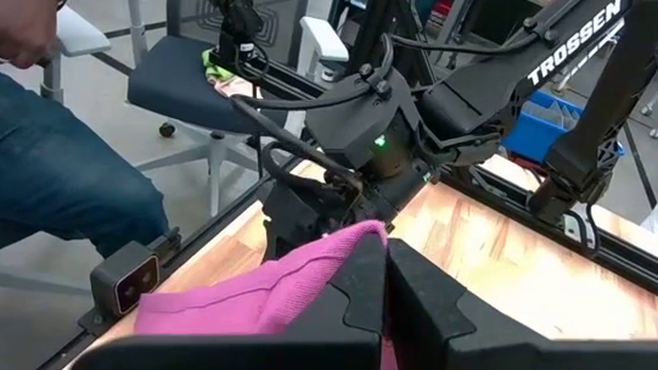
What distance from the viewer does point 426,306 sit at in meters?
0.068

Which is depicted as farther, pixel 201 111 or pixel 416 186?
pixel 201 111

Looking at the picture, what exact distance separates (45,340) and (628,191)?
125.62 inches

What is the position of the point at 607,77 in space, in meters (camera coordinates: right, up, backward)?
(0.325, 0.126, -0.442)

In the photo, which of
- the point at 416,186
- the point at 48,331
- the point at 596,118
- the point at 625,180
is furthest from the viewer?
the point at 625,180

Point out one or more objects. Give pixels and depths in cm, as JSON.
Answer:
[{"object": "person", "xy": [28, 146], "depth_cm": 71.8}]

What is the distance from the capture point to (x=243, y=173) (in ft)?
5.771

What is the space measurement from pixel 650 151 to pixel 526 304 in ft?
12.237

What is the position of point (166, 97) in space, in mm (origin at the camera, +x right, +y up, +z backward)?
(-502, 269, -1232)

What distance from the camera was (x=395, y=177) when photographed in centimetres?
31.4

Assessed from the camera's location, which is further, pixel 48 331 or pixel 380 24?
pixel 48 331

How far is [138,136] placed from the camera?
177.8cm

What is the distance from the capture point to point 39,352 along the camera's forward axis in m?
1.043

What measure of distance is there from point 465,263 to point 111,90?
2.016 meters

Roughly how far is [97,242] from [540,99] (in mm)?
2110

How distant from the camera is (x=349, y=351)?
34 millimetres

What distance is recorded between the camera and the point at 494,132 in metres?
0.317

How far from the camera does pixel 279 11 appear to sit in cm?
141.9
